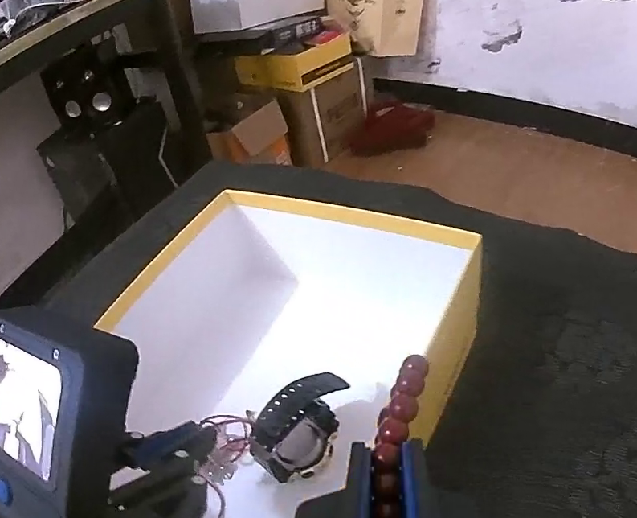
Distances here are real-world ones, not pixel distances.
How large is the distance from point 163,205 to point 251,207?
278 mm

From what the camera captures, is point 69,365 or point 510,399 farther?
point 510,399

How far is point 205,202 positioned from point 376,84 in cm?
135.2

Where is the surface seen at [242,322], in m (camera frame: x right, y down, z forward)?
(-0.073, 0.059, 0.464)

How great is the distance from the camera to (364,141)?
1.559 metres

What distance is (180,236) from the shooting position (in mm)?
412

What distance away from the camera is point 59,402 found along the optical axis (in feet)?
0.511

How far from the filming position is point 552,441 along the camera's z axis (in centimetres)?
31.4

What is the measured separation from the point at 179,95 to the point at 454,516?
1.096 meters

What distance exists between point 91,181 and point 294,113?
60.0 cm

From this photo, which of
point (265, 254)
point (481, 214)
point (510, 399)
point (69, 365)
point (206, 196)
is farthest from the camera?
point (206, 196)

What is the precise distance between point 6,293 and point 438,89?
5.178ft

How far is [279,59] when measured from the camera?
4.235ft

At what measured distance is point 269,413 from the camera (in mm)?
314

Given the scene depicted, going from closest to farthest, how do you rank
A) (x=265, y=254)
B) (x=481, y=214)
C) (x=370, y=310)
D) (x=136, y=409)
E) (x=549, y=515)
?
(x=549, y=515) < (x=136, y=409) < (x=370, y=310) < (x=265, y=254) < (x=481, y=214)

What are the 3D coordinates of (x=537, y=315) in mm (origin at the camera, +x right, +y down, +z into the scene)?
(195, 47, 407)

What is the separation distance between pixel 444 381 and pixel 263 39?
113.2cm

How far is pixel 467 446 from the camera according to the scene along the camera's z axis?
1.077 ft

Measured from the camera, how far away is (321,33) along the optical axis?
1.375 meters

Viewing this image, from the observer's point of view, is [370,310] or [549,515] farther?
[370,310]

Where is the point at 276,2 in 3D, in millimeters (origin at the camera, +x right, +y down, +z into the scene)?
(-147, -775, 1336)

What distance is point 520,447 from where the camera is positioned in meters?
0.318
